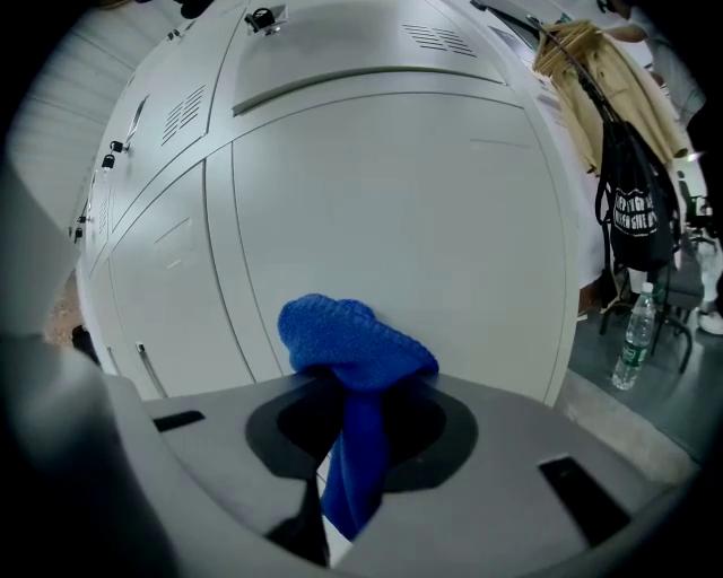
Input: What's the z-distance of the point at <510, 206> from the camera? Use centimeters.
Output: 9.6
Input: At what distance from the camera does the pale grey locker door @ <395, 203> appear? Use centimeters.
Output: 9.8
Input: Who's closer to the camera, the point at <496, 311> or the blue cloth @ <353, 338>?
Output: blue cloth @ <353, 338>
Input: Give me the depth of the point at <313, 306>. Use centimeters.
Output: 9.0
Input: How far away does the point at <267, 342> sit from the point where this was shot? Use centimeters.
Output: 11.3
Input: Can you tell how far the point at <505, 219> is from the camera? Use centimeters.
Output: 9.8
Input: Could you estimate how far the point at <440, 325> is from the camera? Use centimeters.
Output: 11.0
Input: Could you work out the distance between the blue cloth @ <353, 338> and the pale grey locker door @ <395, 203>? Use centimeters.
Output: 8.1
